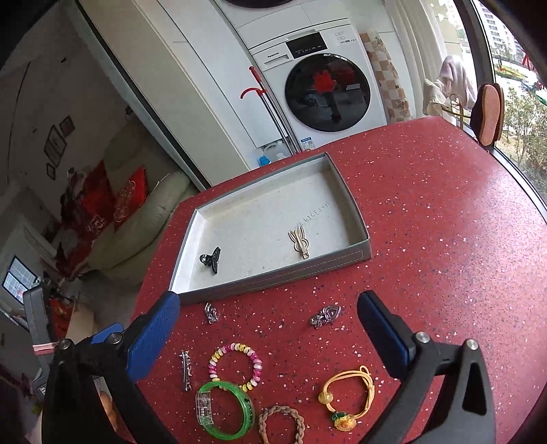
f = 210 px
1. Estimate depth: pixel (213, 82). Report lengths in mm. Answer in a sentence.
Relative to the camera, pixel (213, 82) sits at a depth of 981 millimetres.
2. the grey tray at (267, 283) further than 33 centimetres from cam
no
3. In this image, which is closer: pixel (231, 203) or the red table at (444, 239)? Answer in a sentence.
In this photo, of pixel (231, 203) and the red table at (444, 239), the one closer to the camera is the red table at (444, 239).
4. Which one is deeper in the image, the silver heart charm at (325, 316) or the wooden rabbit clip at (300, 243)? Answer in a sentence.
Out of the wooden rabbit clip at (300, 243) and the silver heart charm at (325, 316), the one further from the camera is the wooden rabbit clip.
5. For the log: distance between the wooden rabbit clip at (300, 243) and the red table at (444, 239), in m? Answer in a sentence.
The wooden rabbit clip at (300, 243) and the red table at (444, 239) sit about 0.190 metres from each other.
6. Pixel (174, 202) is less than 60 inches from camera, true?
yes
